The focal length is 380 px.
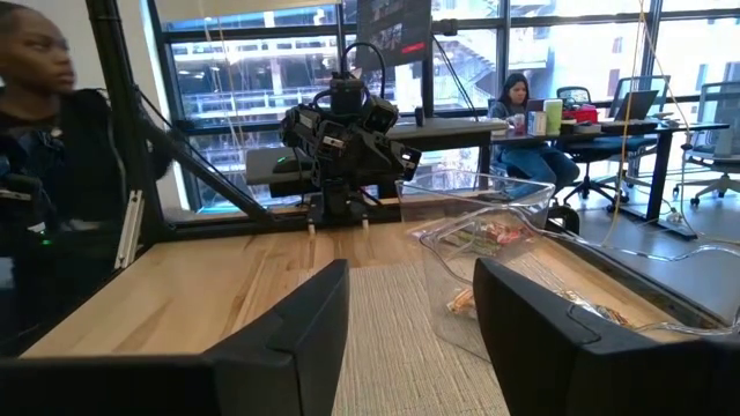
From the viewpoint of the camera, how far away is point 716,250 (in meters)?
2.48

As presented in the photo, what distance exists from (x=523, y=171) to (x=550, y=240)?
2252mm

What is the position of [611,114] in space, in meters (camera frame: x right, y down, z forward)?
(1.904, -0.774, 3.019)

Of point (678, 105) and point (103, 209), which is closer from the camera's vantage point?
point (103, 209)

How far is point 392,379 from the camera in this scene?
0.35m

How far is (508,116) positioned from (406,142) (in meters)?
1.99

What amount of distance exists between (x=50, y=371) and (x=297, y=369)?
0.03 metres

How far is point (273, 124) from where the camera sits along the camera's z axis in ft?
10.87

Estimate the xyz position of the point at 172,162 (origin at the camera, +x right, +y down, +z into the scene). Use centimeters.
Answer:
(-40.2, -9.4, 73.4)

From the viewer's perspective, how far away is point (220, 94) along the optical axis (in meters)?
3.22

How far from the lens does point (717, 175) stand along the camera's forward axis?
3.43 m

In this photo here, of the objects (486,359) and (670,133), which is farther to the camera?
(670,133)

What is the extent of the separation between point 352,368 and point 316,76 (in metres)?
3.21

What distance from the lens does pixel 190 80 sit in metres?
3.17

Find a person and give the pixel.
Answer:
(42, 138)

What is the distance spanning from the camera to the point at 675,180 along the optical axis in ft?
11.25

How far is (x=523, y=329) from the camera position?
2.92 inches

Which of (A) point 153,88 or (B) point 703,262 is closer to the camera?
(B) point 703,262
